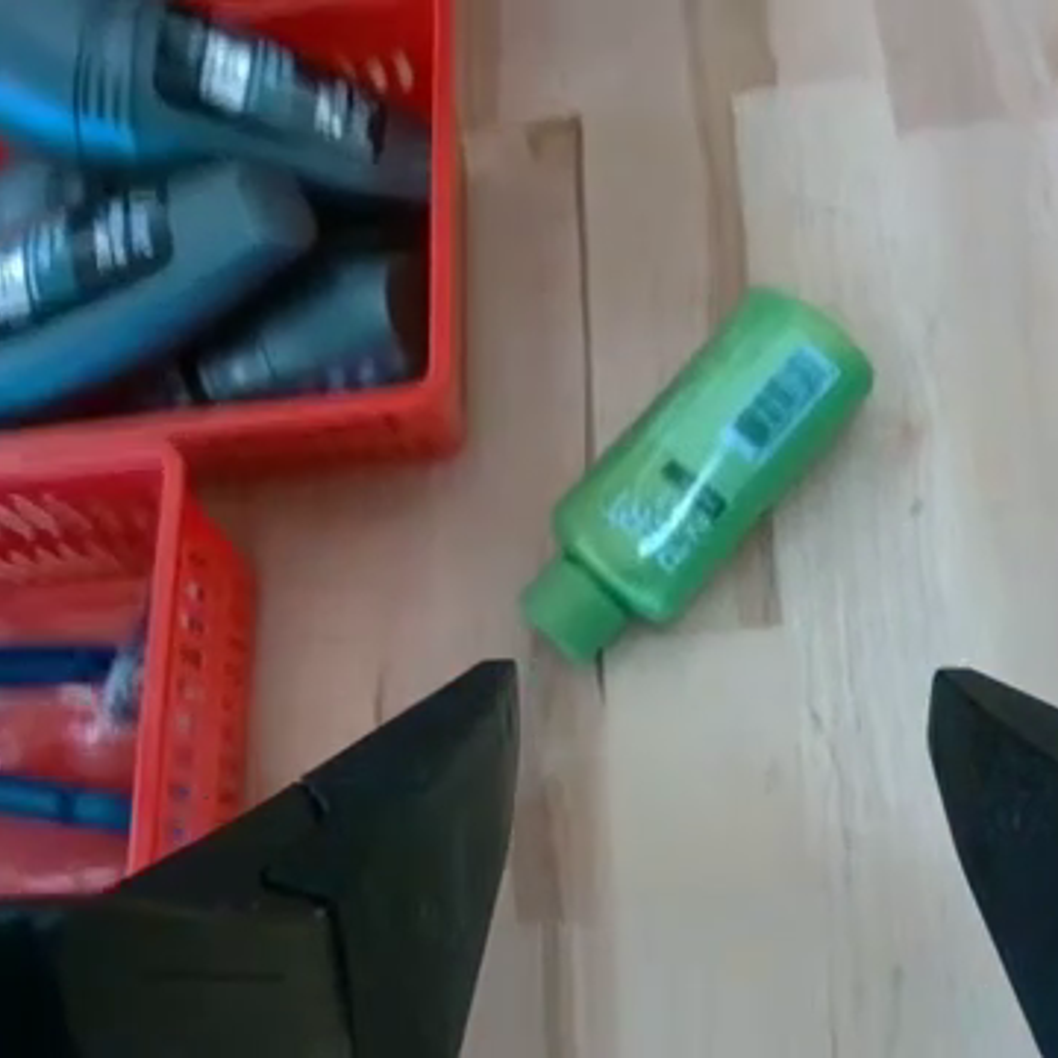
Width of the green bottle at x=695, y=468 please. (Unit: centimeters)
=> Probably around 3.7 cm.
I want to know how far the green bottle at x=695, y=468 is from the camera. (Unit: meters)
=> I'd estimate 0.214 m.
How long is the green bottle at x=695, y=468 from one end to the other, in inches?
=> About 3.8 in, I think.
